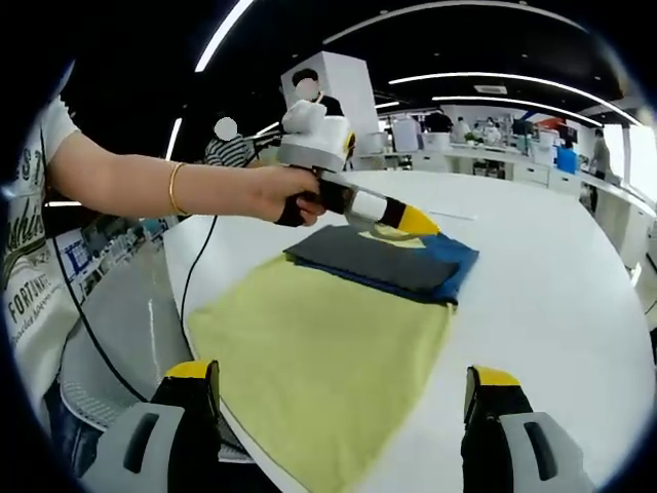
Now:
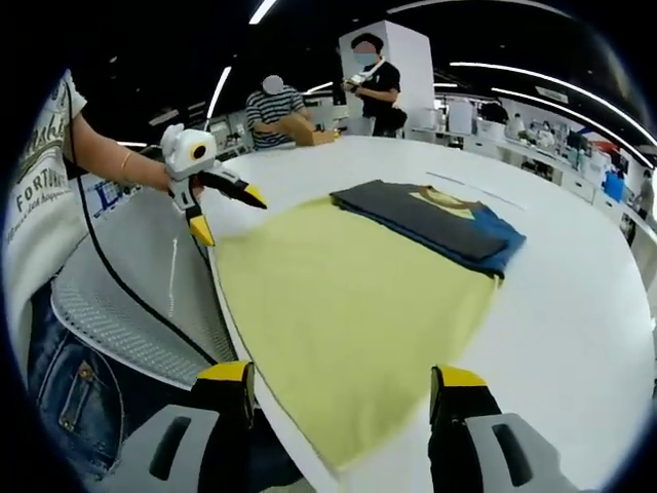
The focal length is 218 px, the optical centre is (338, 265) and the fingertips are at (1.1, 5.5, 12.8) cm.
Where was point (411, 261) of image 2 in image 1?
[365, 307]
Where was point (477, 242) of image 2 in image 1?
[429, 273]
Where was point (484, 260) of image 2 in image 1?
[436, 290]
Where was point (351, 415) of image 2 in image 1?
[332, 457]
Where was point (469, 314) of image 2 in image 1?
[426, 349]
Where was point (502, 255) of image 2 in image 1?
[454, 279]
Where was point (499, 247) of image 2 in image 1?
[451, 271]
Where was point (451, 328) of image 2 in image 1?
[409, 366]
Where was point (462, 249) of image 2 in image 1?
[414, 283]
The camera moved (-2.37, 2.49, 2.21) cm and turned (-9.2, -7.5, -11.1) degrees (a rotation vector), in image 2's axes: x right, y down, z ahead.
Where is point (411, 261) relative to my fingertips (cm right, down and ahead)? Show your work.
In image 1: (365, 307)
Lens distortion: too large to triangulate
Estimated depth ~ 24.9 cm
Right of the camera ~ 8.6 cm
Down from the camera ~ -0.5 cm
Offset = (right, down, depth) - fingertips = (8.6, -0.5, 24.9) - (1.1, 5.5, 12.8) = (7.5, -6.0, 12.1) cm
Between the fingers? no
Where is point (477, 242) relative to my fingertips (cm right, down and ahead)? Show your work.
In image 1: (429, 273)
Lens distortion: too large to triangulate
Estimated depth ~ 25.4 cm
Right of the camera ~ 19.0 cm
Down from the camera ~ -3.1 cm
Offset = (right, down, depth) - fingertips = (19.0, -3.1, 25.4) - (1.1, 5.5, 12.8) = (17.9, -8.6, 12.6) cm
Between the fingers? no
